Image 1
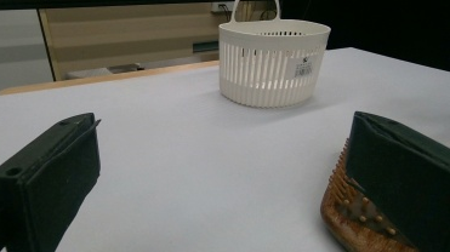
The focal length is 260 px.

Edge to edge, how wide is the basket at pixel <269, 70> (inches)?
6.2 inches.
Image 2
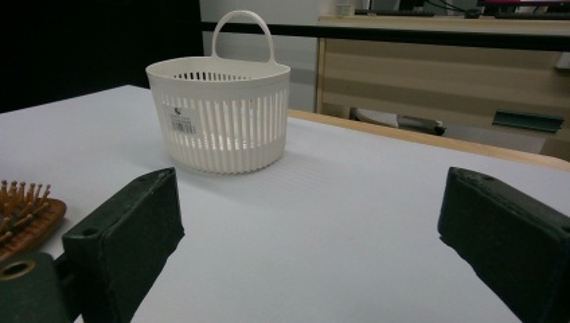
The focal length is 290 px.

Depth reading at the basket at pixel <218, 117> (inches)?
10.8 inches.
